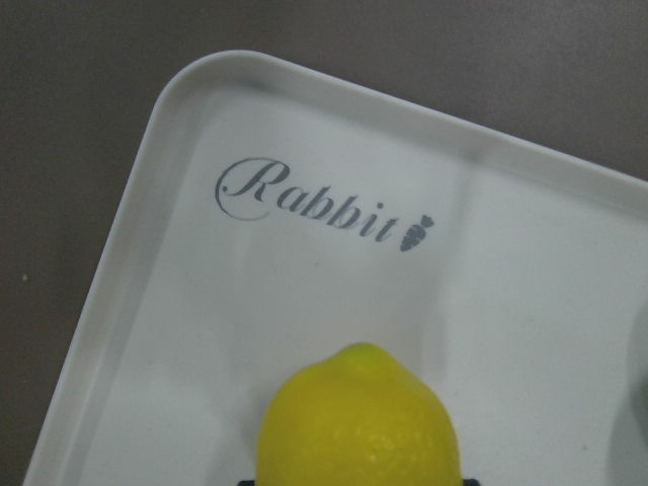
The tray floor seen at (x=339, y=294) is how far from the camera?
0.187 meters
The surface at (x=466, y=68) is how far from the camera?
0.191 meters
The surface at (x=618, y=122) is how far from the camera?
0.189 meters
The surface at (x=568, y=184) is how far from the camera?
0.184 meters
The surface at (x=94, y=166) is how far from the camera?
0.194 meters
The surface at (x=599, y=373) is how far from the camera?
0.184 meters
